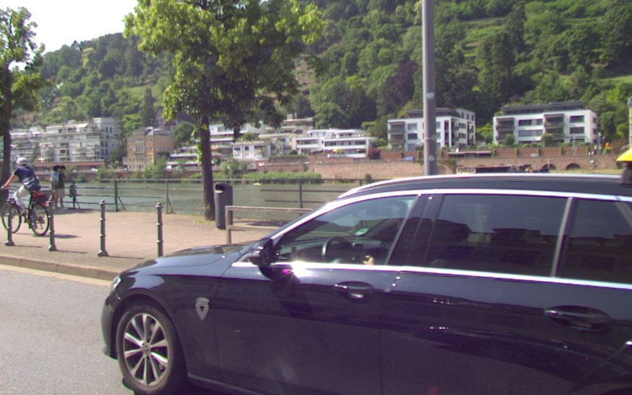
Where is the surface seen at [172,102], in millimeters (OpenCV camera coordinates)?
(-3730, -2389, 15408)

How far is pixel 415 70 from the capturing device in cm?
649

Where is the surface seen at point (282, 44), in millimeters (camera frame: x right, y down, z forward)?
(-842, -3641, 14659)

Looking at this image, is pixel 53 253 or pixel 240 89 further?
pixel 240 89

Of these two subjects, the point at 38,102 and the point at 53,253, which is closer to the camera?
the point at 53,253

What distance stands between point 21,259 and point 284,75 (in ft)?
24.3

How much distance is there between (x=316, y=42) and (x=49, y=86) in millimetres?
13685

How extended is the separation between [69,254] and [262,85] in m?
5.64

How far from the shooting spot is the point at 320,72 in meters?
14.3

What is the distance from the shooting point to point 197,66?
42.8ft

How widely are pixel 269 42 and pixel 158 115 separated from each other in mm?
3556

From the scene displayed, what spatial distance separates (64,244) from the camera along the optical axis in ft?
38.0

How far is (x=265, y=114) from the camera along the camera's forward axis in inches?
621

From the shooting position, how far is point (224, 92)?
16.4 m

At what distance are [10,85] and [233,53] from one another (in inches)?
549

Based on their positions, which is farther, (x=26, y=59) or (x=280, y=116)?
(x=26, y=59)

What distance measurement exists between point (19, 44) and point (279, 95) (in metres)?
13.5

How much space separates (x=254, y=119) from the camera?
54.9ft

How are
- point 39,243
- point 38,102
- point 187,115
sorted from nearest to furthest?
point 39,243 → point 187,115 → point 38,102

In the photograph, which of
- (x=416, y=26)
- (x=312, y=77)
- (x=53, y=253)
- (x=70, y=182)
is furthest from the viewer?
(x=70, y=182)

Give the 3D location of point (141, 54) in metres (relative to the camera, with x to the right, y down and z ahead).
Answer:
(-4.30, -3.41, 14.46)

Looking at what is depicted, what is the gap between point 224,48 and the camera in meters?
13.0

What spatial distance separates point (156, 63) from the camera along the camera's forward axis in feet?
52.2
